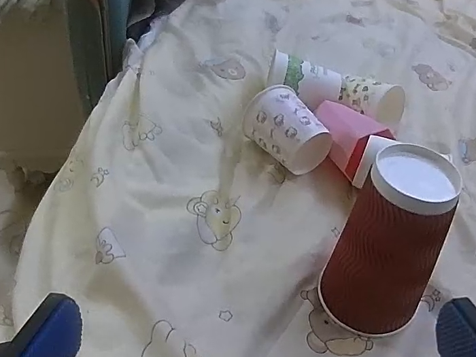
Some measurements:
> If your gaze crosses the photo side to side and lands on the pink cup @ 351,131 later than the patterned white cup @ 279,122, which edge is it heading toward, right or left?
[A] left [B] right
B
> To slide the patterned white cup @ 279,122 horizontally in the image until it touches the pink cup @ 351,131, which way does the patterned white cup @ 279,122 move, left or right?
[A] right [B] left
A
> A robot must accept the correct claim about distance to the camera. Which does it accept: the patterned white cup @ 279,122 is nearer or the red ribbed paper cup @ 377,272 is nearer?
[A] the red ribbed paper cup is nearer [B] the patterned white cup is nearer
A
> Does the red ribbed paper cup @ 377,272 fail to be nearer the lens than the pink cup @ 351,131?
[A] no [B] yes
A
